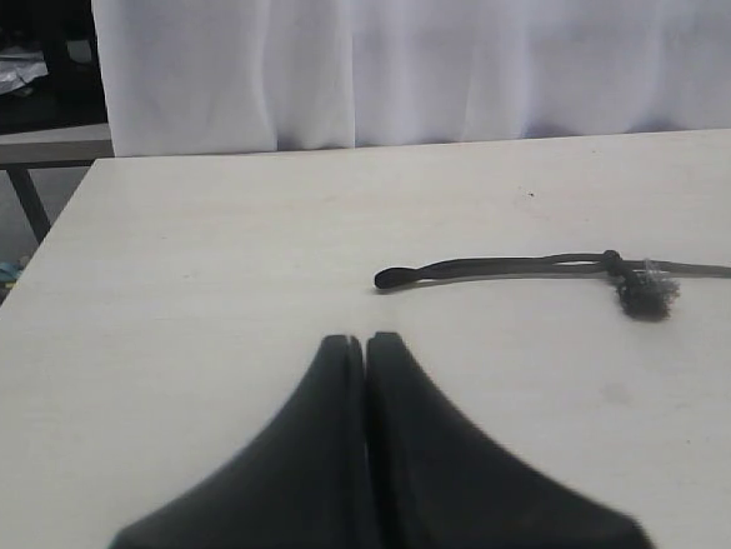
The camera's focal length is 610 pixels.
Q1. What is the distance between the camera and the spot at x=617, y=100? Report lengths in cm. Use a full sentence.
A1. The z-distance from the camera to the spot at x=617, y=100 is 69.1 cm.

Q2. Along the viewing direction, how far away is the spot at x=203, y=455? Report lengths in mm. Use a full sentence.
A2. The spot at x=203, y=455 sits 339 mm from the camera.

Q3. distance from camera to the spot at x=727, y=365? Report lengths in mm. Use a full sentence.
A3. The spot at x=727, y=365 lies at roughly 396 mm from the camera.

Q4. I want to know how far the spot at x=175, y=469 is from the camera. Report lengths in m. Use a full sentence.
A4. Relative to the camera, the spot at x=175, y=469 sits at a depth of 0.332 m.

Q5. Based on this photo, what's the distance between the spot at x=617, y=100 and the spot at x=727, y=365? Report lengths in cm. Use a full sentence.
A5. The distance separating the spot at x=617, y=100 and the spot at x=727, y=365 is roughly 39.2 cm.

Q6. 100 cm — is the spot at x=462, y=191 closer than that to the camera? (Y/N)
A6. Y

